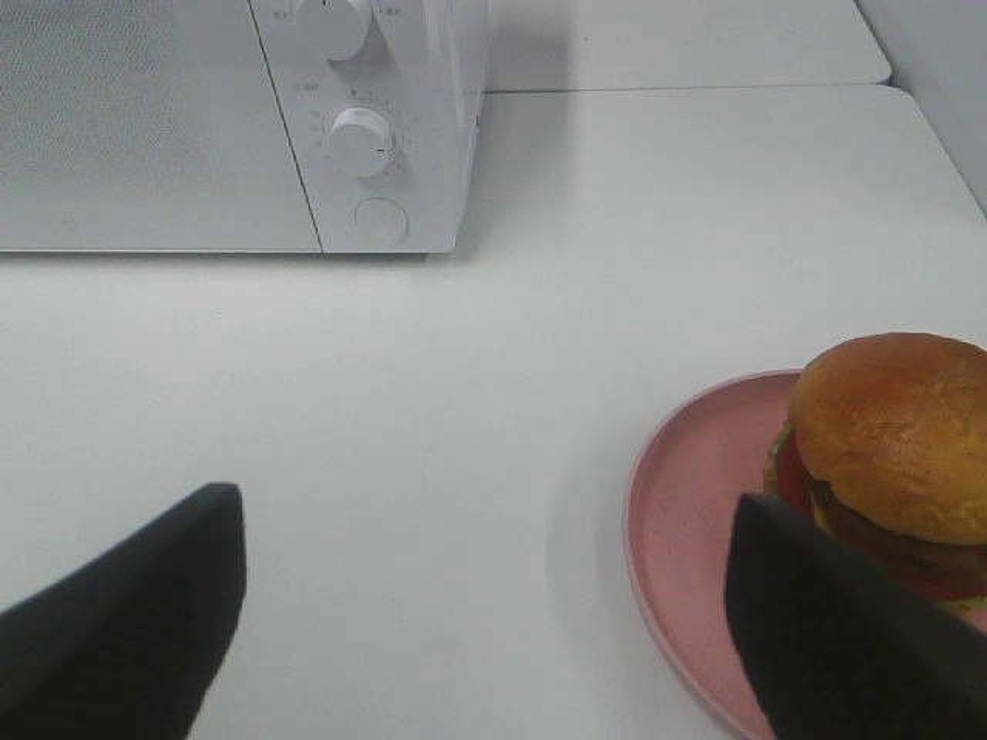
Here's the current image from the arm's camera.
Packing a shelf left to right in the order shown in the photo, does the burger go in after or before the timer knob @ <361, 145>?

after

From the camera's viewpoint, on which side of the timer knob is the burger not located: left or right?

left

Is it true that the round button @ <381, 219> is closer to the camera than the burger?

no

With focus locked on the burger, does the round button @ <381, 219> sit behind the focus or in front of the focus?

behind the focus

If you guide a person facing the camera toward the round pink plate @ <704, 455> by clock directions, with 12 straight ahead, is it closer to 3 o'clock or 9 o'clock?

9 o'clock

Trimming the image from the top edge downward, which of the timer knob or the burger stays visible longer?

the burger

